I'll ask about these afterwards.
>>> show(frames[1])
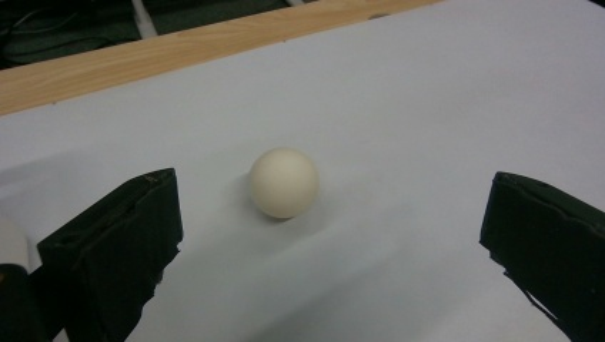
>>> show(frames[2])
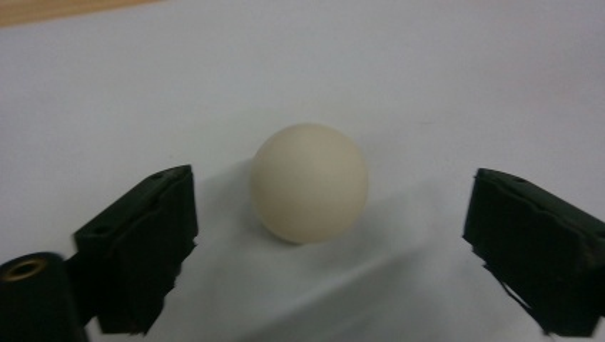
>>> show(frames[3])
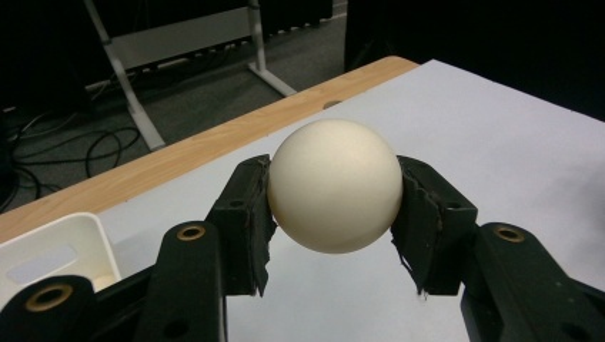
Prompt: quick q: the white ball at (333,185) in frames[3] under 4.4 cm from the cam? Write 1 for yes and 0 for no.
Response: 0

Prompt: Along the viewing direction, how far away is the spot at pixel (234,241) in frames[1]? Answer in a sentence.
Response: Relative to the camera, the spot at pixel (234,241) in frames[1] sits at a depth of 17.5 cm.

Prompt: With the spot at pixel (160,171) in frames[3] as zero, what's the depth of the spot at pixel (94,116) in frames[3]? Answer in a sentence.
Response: The extra depth of the spot at pixel (94,116) in frames[3] over the spot at pixel (160,171) in frames[3] is 120.5 cm.

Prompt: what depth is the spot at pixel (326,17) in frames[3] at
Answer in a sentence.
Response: The spot at pixel (326,17) in frames[3] is at a depth of 253.2 cm.

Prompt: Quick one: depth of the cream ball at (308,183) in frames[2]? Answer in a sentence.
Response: The cream ball at (308,183) in frames[2] sits 8.9 cm from the camera.

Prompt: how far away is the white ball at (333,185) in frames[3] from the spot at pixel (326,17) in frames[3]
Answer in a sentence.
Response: The vector from the spot at pixel (326,17) in frames[3] to the white ball at (333,185) in frames[3] has a length of 276.3 cm.

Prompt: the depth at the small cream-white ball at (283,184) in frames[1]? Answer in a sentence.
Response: The small cream-white ball at (283,184) in frames[1] is at a depth of 16.2 cm.

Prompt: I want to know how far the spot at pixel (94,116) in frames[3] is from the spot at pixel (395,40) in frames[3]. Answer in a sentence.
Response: From the spot at pixel (94,116) in frames[3] to the spot at pixel (395,40) in frames[3] it is 155.7 cm.

